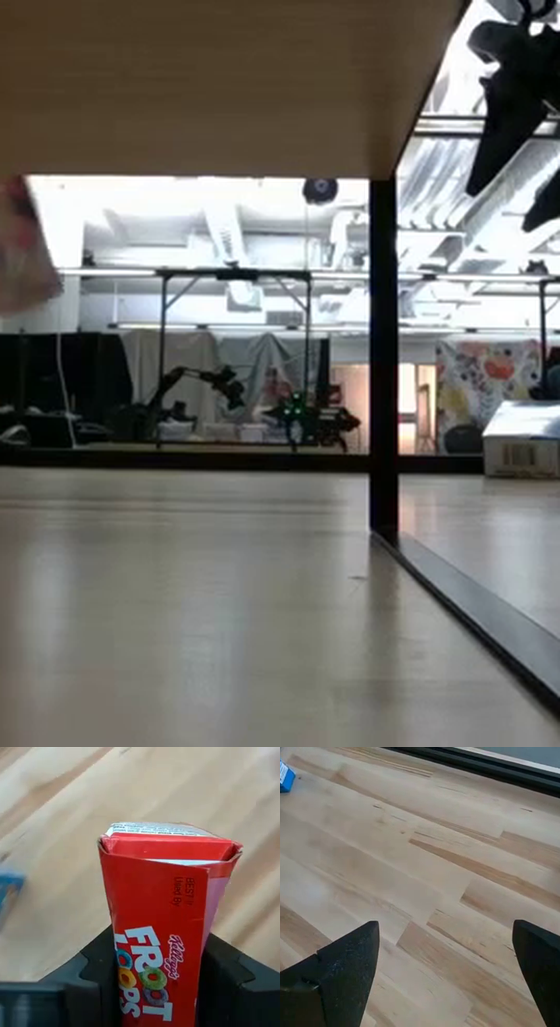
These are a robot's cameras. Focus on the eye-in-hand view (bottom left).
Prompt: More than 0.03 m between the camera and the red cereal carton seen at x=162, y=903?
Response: Yep.

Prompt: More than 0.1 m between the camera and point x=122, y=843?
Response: Nope.

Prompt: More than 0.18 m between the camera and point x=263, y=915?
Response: Yep.

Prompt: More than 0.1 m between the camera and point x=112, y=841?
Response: Nope.

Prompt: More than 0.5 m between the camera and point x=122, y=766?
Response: Nope.

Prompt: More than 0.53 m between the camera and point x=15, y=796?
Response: Nope.

